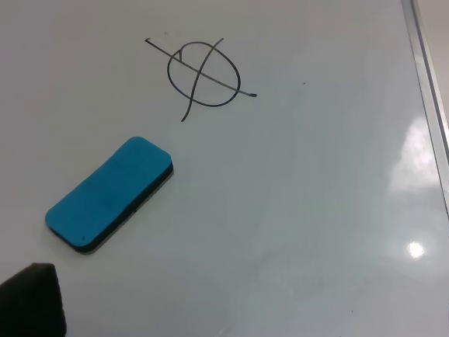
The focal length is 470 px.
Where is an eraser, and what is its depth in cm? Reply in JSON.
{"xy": [109, 193], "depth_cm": 40.2}
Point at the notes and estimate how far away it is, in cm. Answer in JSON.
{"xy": [203, 75], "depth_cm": 49.5}
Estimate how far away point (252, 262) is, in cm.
37.7
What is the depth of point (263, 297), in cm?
36.0
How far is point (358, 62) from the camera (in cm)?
50.2
